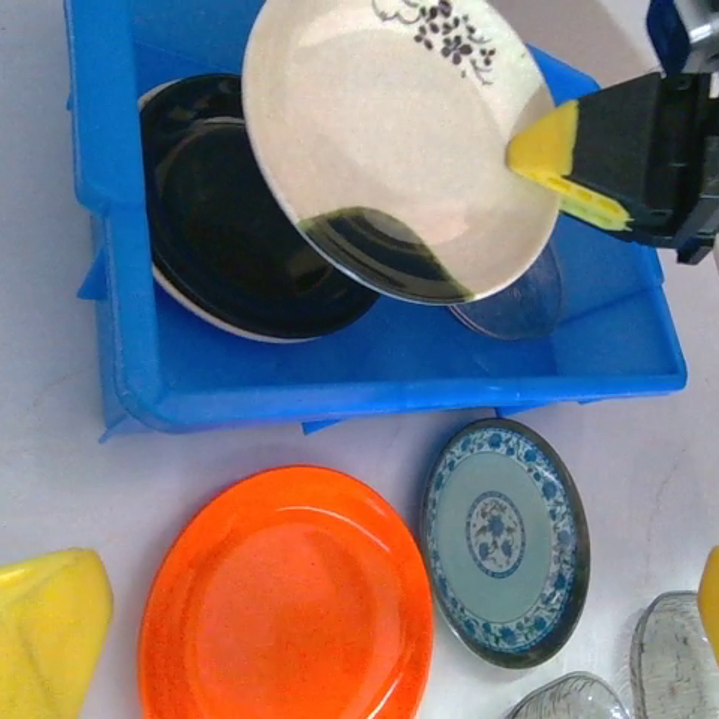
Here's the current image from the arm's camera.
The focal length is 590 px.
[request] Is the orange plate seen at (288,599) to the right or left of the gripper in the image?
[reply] Left
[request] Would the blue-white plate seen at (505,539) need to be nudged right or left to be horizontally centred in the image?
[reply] Left
